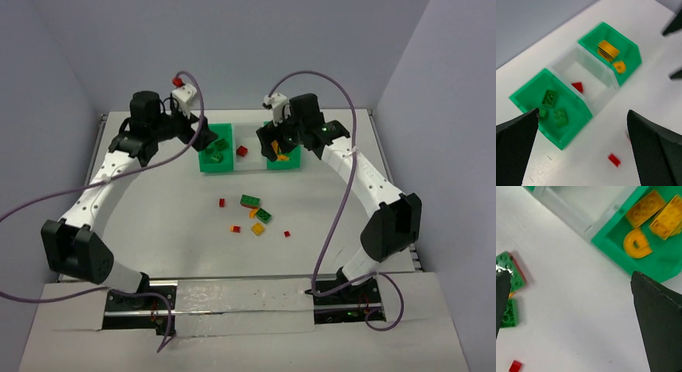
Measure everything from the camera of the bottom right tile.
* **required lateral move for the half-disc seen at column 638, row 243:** Right.
